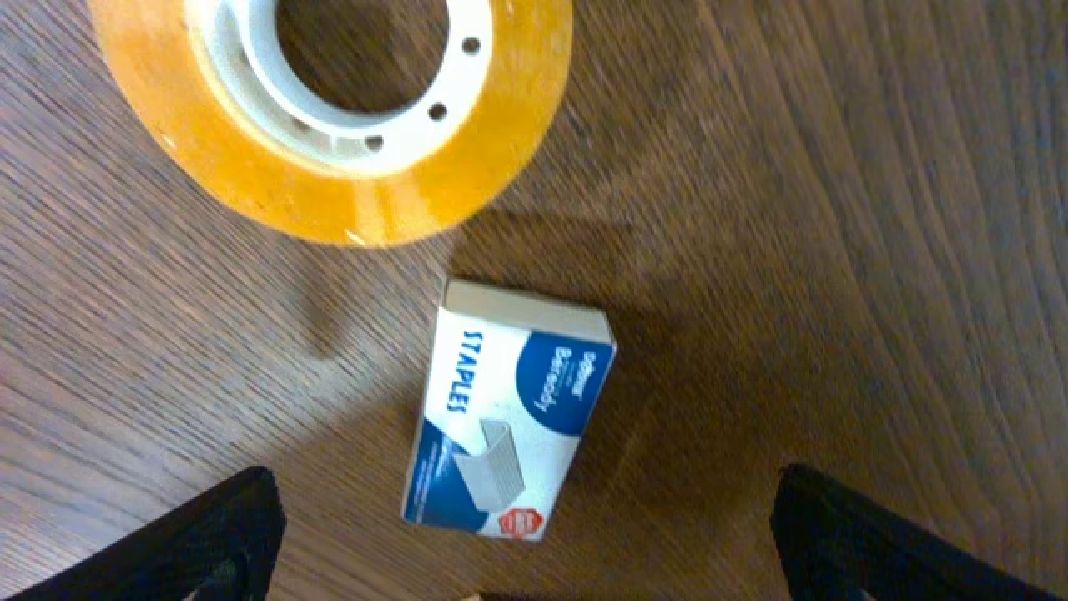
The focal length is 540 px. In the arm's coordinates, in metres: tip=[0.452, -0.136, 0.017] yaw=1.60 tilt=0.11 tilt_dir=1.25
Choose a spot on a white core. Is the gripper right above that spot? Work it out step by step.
White core: pixel (364, 142)
Going straight down, the gripper lands at: (525, 455)
Error right in the image ≈ -0.022 m
Error up in the image ≈ 0.059 m
Image right, in the arm's axes = (cos(yaw), sin(yaw)) = (cos(1.60), sin(1.60)) = (-0.029, 1.000)
Image up, in the arm's axes = (-sin(yaw), cos(yaw)) = (-1.000, -0.029)
Move = error right · image right + error up · image up = -0.022 · (-0.029, 1.000) + 0.059 · (-1.000, -0.029) = (-0.058, -0.024) m
Target = tip + move = (0.452, -0.136) + (-0.058, -0.024) = (0.394, -0.160) m
Length of the move = √((-0.058)² + (-0.024)²) = 0.063 m
Lined up (within 0.02 m)? 0.063 ≥ 0.02, so no
